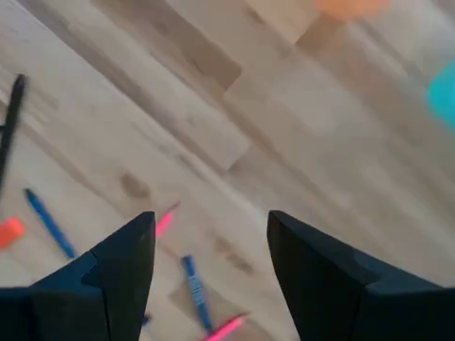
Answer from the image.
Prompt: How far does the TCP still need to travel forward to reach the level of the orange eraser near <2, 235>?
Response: Still 184 millimetres.

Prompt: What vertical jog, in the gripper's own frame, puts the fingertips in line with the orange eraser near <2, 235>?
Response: The gripper should go 123 millimetres down.

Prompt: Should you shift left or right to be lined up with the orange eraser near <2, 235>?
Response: The orange eraser near <2, 235>? left.

